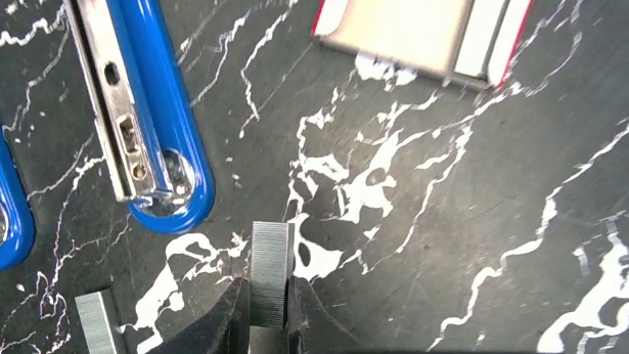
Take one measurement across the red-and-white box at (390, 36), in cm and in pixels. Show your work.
True size ≈ 7.5 cm
Endpoints: (314, 36), (520, 36)
Size in the image = 520 - 314 = 206 px
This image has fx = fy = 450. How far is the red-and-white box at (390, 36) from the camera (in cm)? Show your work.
Depth = focal length * true size / size in the image = 450 * 7.5 / 206 = 16.4 cm
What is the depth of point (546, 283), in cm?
17.5
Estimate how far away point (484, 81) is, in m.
0.165
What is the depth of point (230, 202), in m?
0.187
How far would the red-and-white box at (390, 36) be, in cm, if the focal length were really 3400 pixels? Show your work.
Depth = focal length * true size / size in the image = 3400 * 7.5 / 206 = 123.8 cm
